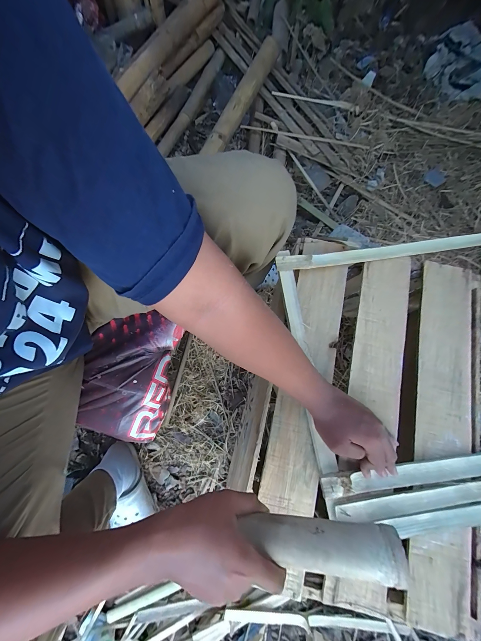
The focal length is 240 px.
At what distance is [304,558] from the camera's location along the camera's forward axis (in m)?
0.241

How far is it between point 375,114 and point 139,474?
1.411 metres

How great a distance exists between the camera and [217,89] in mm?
935

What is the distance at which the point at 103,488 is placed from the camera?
1.655 ft

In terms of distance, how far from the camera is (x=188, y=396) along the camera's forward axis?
0.714 meters

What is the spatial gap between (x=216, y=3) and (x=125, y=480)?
62.25 inches

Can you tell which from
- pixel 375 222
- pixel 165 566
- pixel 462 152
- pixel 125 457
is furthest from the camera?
pixel 462 152

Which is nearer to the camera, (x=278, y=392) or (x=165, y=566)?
(x=165, y=566)

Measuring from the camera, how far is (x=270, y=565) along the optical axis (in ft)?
0.791

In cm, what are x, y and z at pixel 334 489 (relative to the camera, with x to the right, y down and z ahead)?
(13.9, 25.5, 35.5)

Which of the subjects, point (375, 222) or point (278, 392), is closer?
point (278, 392)

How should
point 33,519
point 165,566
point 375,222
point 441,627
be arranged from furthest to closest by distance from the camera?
point 375,222 → point 441,627 → point 33,519 → point 165,566

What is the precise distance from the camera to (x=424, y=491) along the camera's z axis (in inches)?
14.63

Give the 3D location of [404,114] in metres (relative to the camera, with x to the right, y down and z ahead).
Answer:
(0.654, -0.823, 0.998)

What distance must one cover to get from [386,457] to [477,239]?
46.5cm

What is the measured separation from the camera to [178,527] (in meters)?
0.232

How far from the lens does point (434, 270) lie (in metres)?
0.483

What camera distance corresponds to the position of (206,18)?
0.873 metres

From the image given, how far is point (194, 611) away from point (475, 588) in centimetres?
60.1

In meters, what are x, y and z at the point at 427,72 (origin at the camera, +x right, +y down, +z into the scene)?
(0.757, -1.007, 1.019)

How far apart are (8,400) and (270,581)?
402 mm

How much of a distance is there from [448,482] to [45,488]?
1.955 ft

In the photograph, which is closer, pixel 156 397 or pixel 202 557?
pixel 202 557
